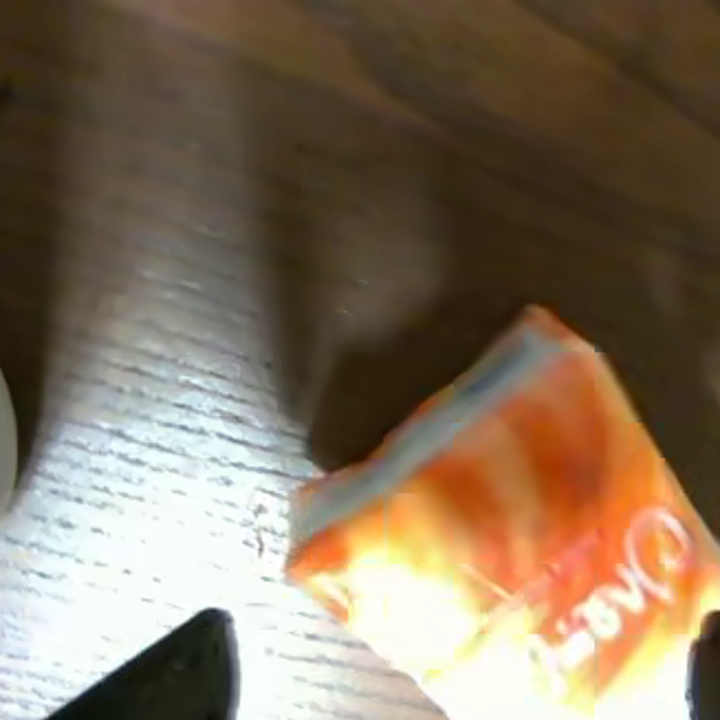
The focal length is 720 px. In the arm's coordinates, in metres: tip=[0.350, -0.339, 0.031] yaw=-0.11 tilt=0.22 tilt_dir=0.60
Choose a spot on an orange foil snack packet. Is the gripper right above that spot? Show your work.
Orange foil snack packet: at (514, 558)
Going straight down, the gripper lands at: (448, 641)
Offset right in the picture ≈ 0.009 m
Offset up in the picture ≈ 0.012 m
Picture right, in the arm's axes = (cos(yaw), sin(yaw)) = (cos(-0.11), sin(-0.11)) = (0.994, -0.110)
Picture up, in the arm's axes = (-sin(yaw), cos(yaw)) = (0.110, 0.994)
Move = offset right × picture right + offset up × picture up = 0.009 × (0.994, -0.110) + 0.012 × (0.110, 0.994) = (0.010, 0.011) m
Goal = tip + move = (0.350, -0.339) + (0.010, 0.011) = (0.360, -0.328) m
Distance to move = √(0.010² + 0.011²) = 0.015 m
Lined up (within 0.02 m)? 0.015 < 0.02, so yes
